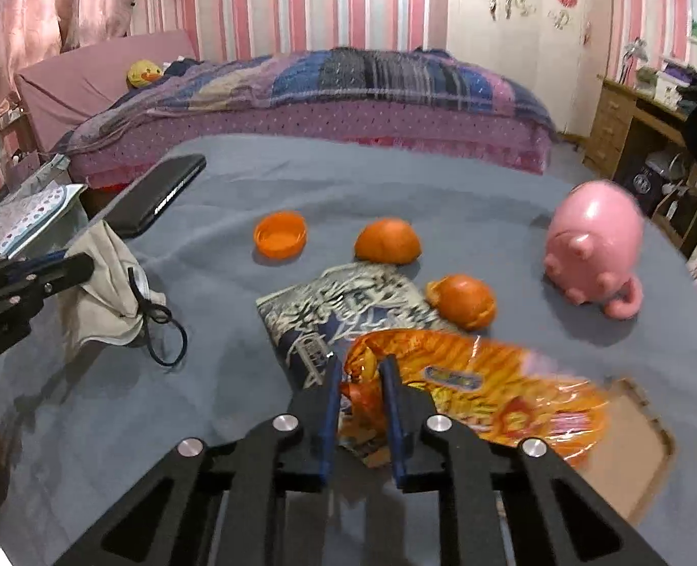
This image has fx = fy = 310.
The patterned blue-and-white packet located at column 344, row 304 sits 18.2 cm from the camera.
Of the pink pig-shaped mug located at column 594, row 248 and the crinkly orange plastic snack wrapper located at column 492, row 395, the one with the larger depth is the pink pig-shaped mug.
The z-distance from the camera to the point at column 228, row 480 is 6.4 cm.
